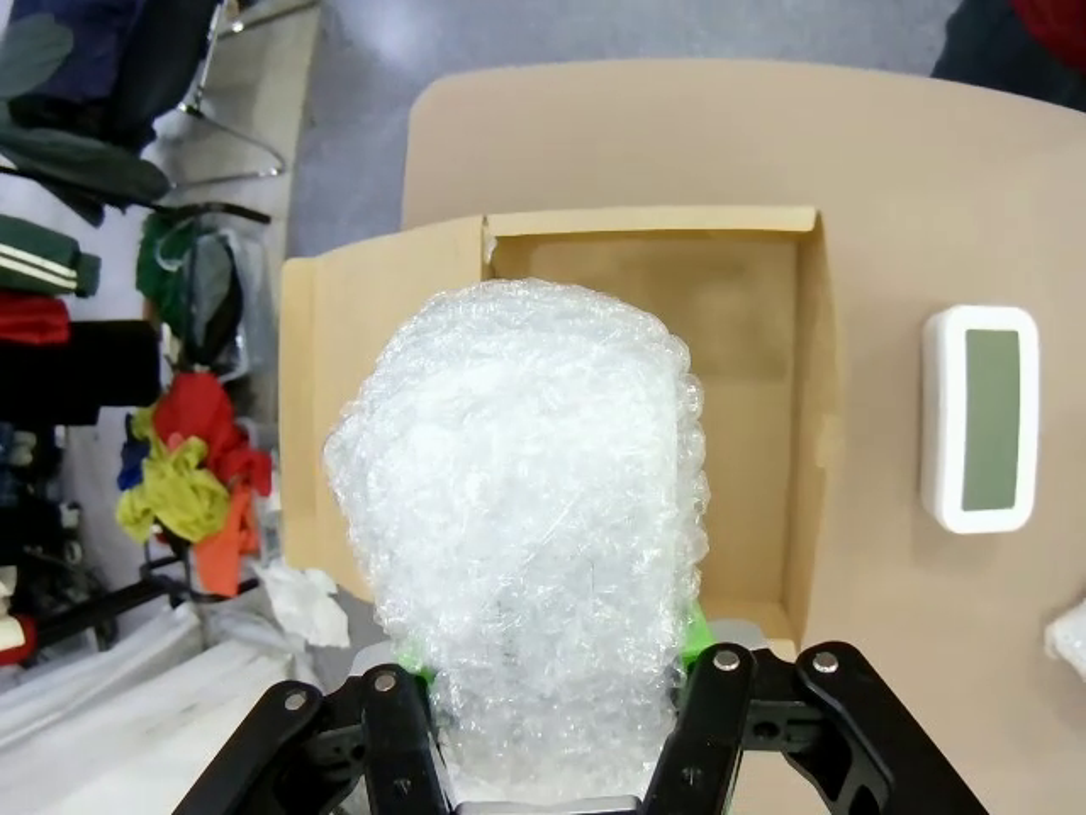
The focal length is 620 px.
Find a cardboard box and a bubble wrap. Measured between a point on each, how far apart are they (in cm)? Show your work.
Cardboard box: at (733, 275), depth: about 38.0 cm
Bubble wrap: at (515, 457), depth: about 9.6 cm
Offset in the image plane: about 15.9 cm
Depth offset = 38.0 - 9.6 = 28.4 cm
Distance = sqrt(offset in the image plane^2 + depth offset^2) = sqrt(15.9^2 + 28.4^2) = 32.5 cm
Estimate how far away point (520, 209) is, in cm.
41.4
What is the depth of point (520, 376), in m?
0.100
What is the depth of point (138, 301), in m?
1.601
